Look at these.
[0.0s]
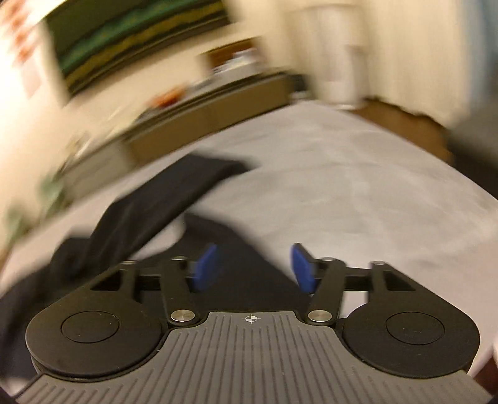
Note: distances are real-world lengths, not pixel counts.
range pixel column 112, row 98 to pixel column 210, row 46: 82 cm
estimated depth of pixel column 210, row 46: 140 cm
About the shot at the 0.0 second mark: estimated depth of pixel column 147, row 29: 111 cm
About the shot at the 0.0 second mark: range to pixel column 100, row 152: 125 cm
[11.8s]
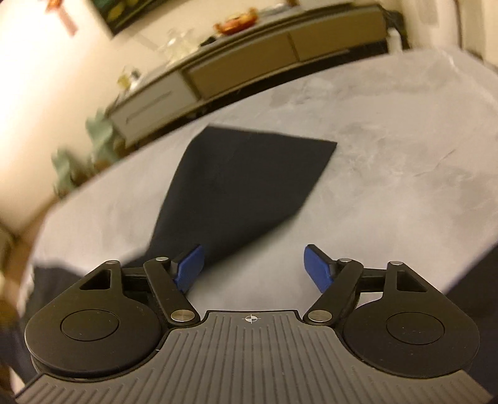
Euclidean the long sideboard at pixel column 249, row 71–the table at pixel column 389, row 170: 110 cm
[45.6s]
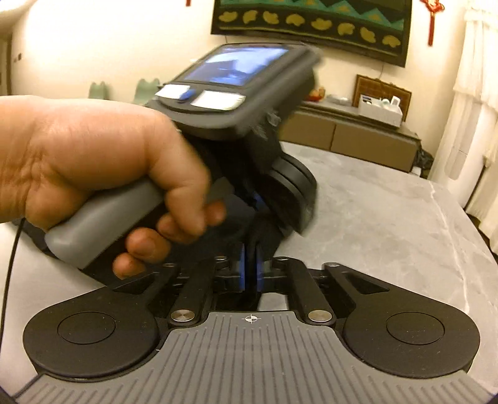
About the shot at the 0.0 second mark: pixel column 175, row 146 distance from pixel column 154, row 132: 17 cm
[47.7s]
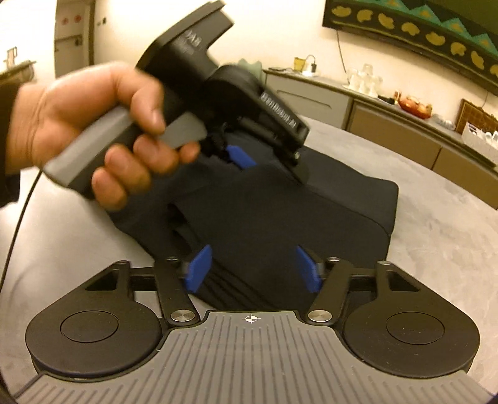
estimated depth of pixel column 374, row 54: 120 cm
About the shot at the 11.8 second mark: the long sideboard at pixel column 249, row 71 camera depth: 106 cm
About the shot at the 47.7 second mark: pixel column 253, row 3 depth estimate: 145 cm
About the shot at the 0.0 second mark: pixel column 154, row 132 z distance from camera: 129 cm
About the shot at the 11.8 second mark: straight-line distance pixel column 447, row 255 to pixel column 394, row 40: 142 cm
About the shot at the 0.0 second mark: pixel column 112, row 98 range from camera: 136 cm
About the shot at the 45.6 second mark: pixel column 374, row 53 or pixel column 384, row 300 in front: pixel column 384, row 300
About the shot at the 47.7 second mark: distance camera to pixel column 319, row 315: 6 cm
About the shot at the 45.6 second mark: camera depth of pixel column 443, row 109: 121 cm
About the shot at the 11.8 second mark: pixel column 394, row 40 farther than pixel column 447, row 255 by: 80 cm
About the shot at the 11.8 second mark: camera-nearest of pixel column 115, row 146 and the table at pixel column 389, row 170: the table at pixel column 389, row 170
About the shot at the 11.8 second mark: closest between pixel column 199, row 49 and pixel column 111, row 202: pixel column 111, row 202
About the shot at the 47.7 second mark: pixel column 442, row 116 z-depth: 110 cm
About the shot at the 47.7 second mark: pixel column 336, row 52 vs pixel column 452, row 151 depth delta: 44 cm
